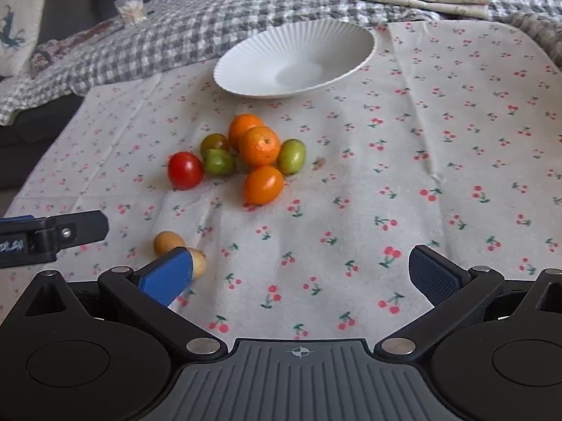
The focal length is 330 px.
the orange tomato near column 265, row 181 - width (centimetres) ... 3
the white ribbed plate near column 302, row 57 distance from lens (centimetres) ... 47
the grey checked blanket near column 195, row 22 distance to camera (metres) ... 0.56
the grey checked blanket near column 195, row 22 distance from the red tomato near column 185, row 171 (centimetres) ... 38
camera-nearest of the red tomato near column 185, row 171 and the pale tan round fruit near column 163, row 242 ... pale tan round fruit
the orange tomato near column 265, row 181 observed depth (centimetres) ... 28
